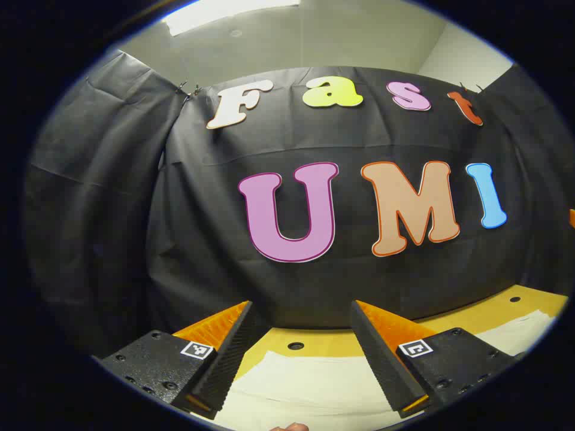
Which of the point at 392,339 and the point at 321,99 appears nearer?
the point at 392,339

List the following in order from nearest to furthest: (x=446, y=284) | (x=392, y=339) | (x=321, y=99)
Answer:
(x=392, y=339), (x=446, y=284), (x=321, y=99)

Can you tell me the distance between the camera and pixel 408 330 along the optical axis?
7.6 centimetres

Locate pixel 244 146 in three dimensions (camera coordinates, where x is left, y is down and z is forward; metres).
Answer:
(0.156, -0.277, 0.635)

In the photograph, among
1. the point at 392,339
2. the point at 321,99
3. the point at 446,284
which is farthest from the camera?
the point at 321,99

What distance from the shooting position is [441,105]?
47.2cm

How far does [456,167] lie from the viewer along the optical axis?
44.9 cm

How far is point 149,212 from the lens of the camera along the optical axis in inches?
26.71

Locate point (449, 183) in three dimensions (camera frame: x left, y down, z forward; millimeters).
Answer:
(-527, -124, 455)

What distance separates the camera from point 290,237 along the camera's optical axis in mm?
580

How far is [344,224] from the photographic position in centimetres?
53.0

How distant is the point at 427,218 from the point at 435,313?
1.390 feet

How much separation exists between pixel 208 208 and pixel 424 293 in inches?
31.89

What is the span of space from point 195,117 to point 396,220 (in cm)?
92.9

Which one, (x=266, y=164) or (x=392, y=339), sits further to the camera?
(x=266, y=164)

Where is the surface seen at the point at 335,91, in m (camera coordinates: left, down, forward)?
(-0.170, -0.543, 0.578)

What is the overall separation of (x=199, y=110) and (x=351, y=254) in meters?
0.920

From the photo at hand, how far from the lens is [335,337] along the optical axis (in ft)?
1.789

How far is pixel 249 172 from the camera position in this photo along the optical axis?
0.623 meters

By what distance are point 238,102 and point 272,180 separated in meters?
0.457

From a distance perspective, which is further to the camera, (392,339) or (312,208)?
(312,208)

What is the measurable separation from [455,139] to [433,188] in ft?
0.918

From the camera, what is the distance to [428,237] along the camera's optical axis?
462 millimetres
